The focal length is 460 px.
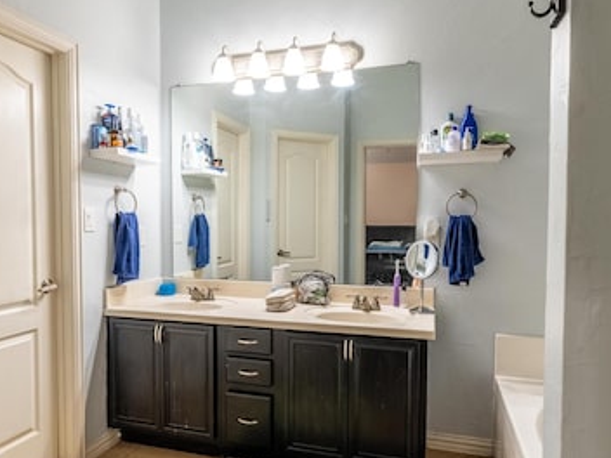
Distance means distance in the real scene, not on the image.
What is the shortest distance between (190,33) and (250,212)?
3.87ft

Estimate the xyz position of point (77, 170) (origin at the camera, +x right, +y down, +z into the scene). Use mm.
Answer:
(-1114, -282, 2205)

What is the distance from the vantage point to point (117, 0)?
8.27 feet

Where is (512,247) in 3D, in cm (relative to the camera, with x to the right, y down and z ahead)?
(108, 10, 243)

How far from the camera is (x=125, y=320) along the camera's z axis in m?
2.45

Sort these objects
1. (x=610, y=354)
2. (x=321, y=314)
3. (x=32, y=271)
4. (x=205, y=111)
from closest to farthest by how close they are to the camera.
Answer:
(x=610, y=354)
(x=32, y=271)
(x=321, y=314)
(x=205, y=111)

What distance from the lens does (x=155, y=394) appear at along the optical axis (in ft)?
7.94

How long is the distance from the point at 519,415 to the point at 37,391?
7.14 ft

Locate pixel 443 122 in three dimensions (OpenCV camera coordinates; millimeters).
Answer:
(736, -570, 2483)

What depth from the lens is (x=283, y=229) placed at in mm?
2804

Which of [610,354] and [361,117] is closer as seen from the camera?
[610,354]

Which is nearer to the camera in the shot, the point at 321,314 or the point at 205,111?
the point at 321,314

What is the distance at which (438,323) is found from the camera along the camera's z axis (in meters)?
2.53

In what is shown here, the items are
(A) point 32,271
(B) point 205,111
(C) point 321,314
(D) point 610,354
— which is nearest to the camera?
(D) point 610,354

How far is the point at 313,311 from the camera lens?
249 centimetres

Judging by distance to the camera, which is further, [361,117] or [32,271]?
[361,117]

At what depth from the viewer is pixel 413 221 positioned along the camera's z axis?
8.39ft

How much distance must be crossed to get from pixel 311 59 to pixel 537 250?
162 centimetres

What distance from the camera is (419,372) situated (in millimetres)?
2068

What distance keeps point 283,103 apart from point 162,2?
1.03 m

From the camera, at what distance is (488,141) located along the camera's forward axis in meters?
2.31

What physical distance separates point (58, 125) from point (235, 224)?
44.3 inches

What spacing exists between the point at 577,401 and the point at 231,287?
2260 millimetres
